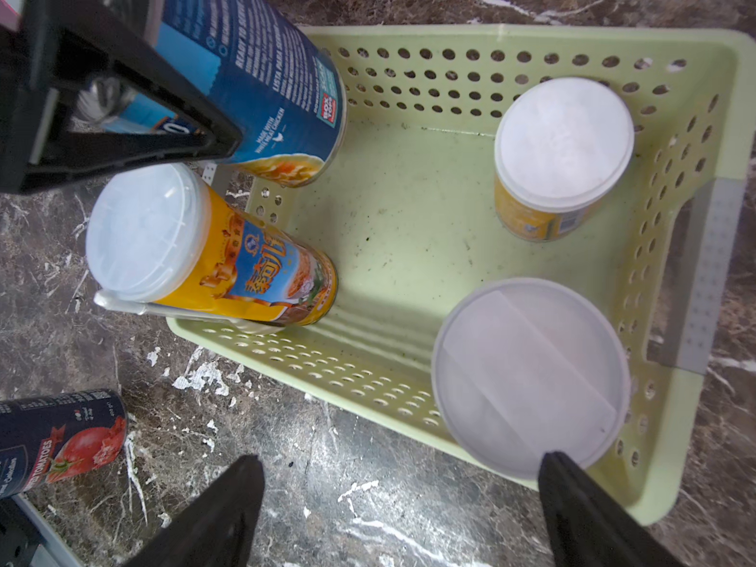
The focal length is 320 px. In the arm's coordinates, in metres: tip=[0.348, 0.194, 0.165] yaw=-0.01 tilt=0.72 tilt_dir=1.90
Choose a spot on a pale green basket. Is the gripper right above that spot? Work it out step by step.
Pale green basket: pixel (395, 211)
Going straight down, the gripper lands at: (437, 428)
Gap right in the image ≈ -0.044 m
Gap up in the image ≈ 0.145 m
Image right, in the arm's axes = (cos(yaw), sin(yaw)) = (cos(-0.01), sin(-0.01)) = (1.000, -0.010)
Image up, in the arm's axes = (-sin(yaw), cos(yaw)) = (0.010, 1.000)
Move = gap right × image right + gap up × image up = -0.044 × (1.000, -0.010) + 0.145 × (0.010, 1.000) = (-0.043, 0.145) m
Goal = tip + move = (0.348, 0.194) + (-0.043, 0.145) = (0.305, 0.339) m
Distance to move = √((-0.043)² + 0.145²) = 0.151 m
Lined up (within 0.02 m)? 0.151 ≥ 0.02, so no
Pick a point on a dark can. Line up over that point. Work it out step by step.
Dark can: pixel (78, 434)
Going straight down, the gripper lands at: (437, 428)
Gap right in the image ≈ -0.331 m
Gap up in the image ≈ -0.032 m
Image right, in the arm's axes = (cos(yaw), sin(yaw)) = (cos(-0.01), sin(-0.01)) = (1.000, -0.010)
Image up, in the arm's axes = (-sin(yaw), cos(yaw)) = (0.010, 1.000)
Move = gap right × image right + gap up × image up = -0.331 × (1.000, -0.010) + (-0.032) × (0.010, 1.000) = (-0.331, -0.029) m
Goal = tip + move = (0.348, 0.194) + (-0.331, -0.029) = (0.017, 0.165) m
Distance to move = √((-0.331)² + (-0.029)²) = 0.332 m
Lined up to begin with (within 0.02 m)? 0.332 ≥ 0.02, so no
